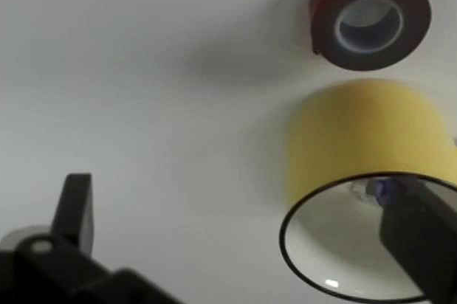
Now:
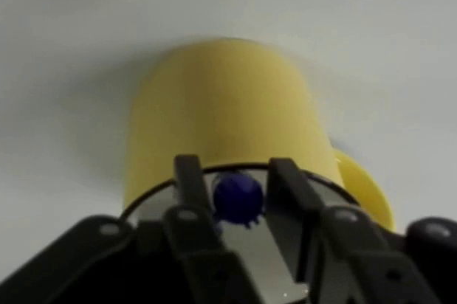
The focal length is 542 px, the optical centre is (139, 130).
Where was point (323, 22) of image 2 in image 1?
[456, 88]
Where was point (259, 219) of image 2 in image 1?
moved
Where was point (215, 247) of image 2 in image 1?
on the gripper
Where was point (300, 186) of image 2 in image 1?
on the gripper
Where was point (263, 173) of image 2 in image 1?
moved
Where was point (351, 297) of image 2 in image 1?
on the gripper
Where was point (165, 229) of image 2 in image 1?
on the gripper
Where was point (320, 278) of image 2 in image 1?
on the gripper
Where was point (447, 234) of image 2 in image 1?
on the gripper
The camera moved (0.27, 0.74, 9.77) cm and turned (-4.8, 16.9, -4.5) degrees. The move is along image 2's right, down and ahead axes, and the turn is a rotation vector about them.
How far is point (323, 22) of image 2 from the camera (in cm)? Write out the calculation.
In image 1: (456, 88)
Lens distortion: small
Without the rotation = (456, 88) rotated by (4.8, -16.9, 4.5) degrees = (274, 66)
Shift in x = 274 - 323 = -49 px
Pixels from centre = 274 - 139 = 135 px
Depth = (focal length * move right - pixels from centre * move ahead) / shift = (542 * 0.27 - 135 * 9.77) / (-49) = (146.34 - 1318.95) / (-49) = -1172.61 / (-49) = 23.9 cm
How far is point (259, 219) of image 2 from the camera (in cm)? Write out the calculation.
In image 1: it moved, so can't triangulate
Depth by eye ~ 17.3 cm
